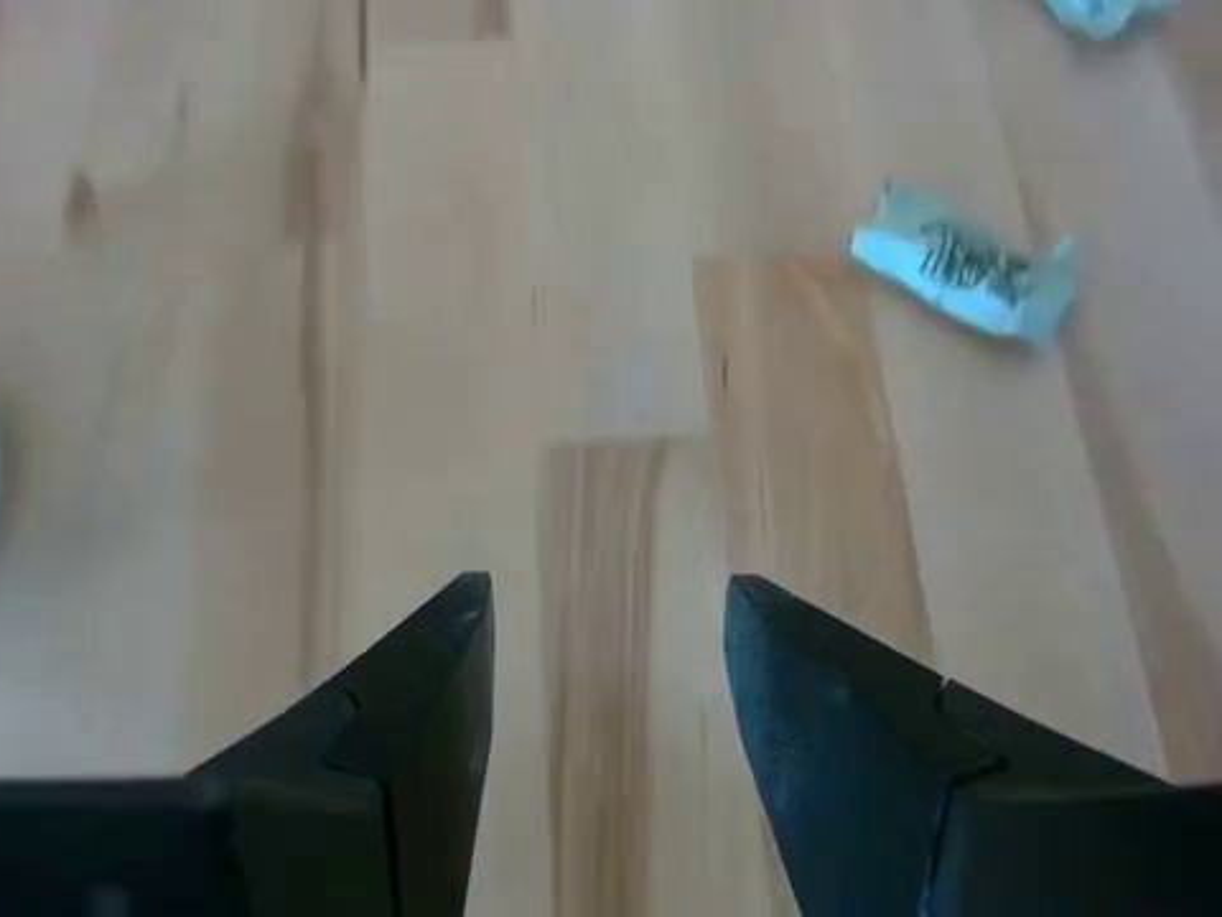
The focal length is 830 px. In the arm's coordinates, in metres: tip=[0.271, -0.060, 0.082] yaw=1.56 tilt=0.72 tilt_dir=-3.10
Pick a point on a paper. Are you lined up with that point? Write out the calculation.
Paper: pixel (996, 289)
Going straight down, the gripper lands at: (600, 683)
Error right in the image ≈ 0.097 m
Error up in the image ≈ 0.089 m
Image right, in the arm's axes = (cos(yaw), sin(yaw)) = (cos(1.56), sin(1.56)) = (0.011, 1.000)
Image up, in the arm's axes = (-sin(yaw), cos(yaw)) = (-1.000, 0.011)
Move = error right × image right + error up × image up = 0.097 × (0.011, 1.000) + 0.089 × (-1.000, 0.011) = (-0.088, 0.098) m
Target = tip + move = (0.271, -0.060) + (-0.088, 0.098) = (0.183, 0.038) m
Distance to move = √((-0.088)² + 0.098²) = 0.132 m
Lined up (within 0.02 m)? 0.132 ≥ 0.02, so no
